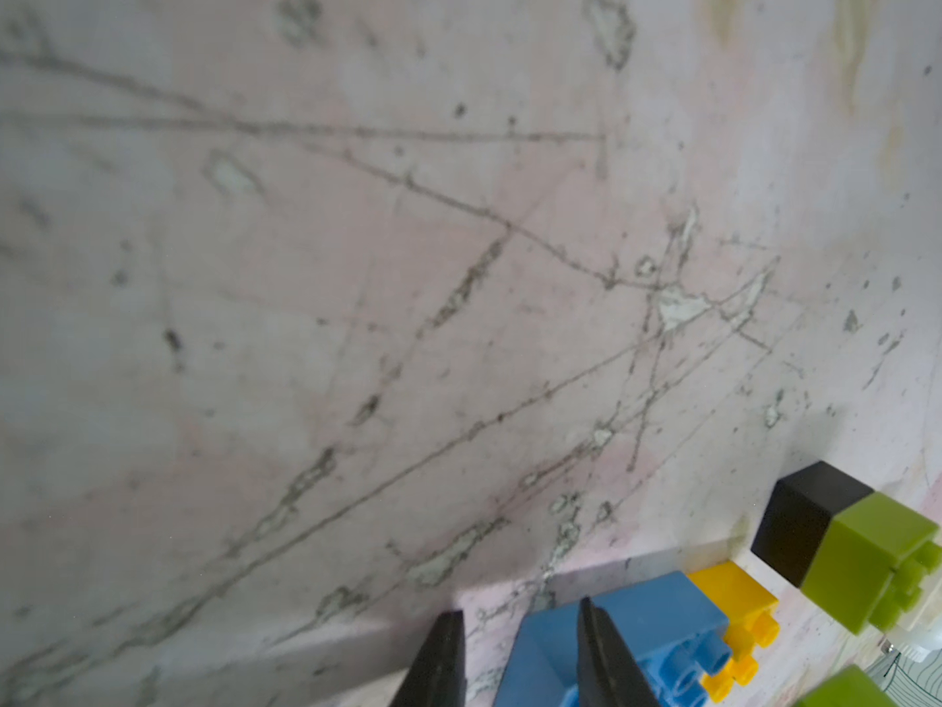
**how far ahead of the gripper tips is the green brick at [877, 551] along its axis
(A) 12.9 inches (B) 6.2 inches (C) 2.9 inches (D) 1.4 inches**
(D)

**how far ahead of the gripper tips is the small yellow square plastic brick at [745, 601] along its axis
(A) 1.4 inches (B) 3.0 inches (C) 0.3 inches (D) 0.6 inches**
(A)

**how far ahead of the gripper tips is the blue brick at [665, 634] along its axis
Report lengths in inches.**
0.4 inches

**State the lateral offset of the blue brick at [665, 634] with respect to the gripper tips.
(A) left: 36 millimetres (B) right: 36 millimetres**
(B)

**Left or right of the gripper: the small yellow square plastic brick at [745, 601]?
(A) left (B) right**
(B)

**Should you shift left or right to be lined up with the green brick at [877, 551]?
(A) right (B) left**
(A)

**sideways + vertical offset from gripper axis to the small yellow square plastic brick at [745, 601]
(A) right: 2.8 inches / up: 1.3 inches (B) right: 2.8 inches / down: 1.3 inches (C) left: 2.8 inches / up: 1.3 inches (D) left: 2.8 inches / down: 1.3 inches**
(B)

